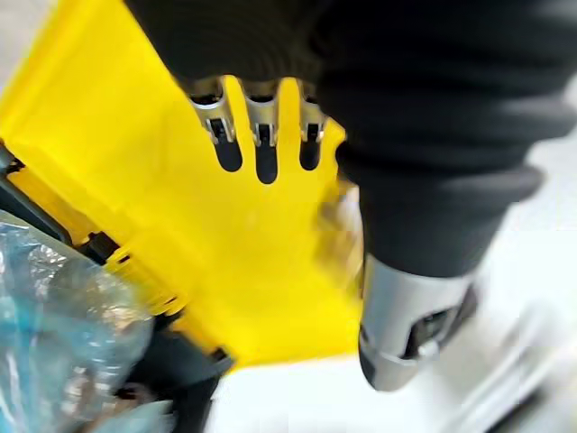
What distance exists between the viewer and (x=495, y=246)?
0.32 metres

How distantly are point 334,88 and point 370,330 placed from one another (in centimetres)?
8.4

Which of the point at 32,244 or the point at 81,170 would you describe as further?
the point at 81,170

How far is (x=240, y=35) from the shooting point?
6.4 cm

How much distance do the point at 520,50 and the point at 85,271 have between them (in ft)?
0.82

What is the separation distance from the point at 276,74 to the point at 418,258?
6.2 cm

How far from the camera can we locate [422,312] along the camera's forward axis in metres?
0.09

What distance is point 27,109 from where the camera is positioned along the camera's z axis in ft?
0.69

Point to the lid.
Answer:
(136, 153)

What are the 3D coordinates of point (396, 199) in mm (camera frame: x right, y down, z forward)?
(22, -6, 61)

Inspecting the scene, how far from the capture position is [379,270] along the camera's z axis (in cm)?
8.4

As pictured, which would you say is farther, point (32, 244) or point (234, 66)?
point (32, 244)

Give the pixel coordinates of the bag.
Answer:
(54, 308)

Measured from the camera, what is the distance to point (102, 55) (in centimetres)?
19.8

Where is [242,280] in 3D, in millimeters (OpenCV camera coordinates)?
(-63, 64, 315)

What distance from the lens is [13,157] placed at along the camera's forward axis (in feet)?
0.70

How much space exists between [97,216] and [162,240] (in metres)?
0.06

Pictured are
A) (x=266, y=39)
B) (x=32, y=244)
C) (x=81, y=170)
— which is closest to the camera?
(x=266, y=39)

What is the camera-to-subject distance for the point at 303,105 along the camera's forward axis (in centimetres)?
12.4
